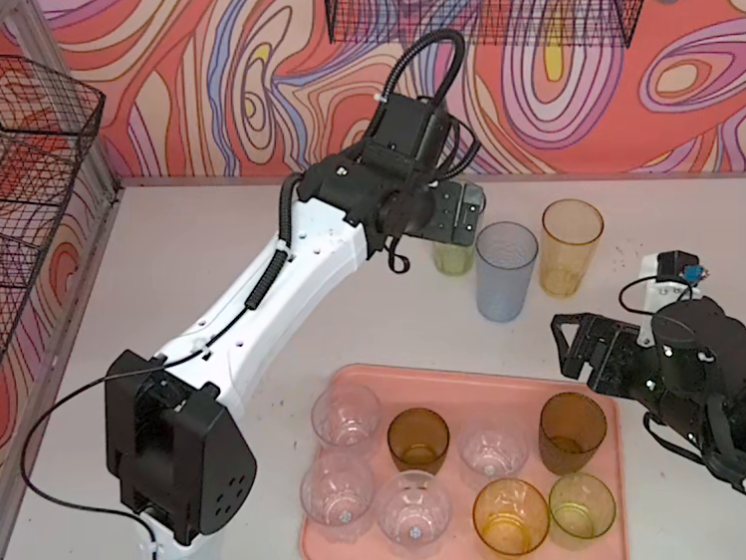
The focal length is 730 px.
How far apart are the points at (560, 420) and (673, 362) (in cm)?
32.0
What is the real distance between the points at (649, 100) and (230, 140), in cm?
68.5
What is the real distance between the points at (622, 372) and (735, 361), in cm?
13.9
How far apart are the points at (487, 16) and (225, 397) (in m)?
0.75
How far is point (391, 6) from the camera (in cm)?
103.1
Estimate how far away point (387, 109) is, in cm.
65.4
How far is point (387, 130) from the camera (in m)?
0.65
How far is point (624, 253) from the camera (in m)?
1.13
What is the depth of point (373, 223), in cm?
60.3
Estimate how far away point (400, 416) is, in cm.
86.8
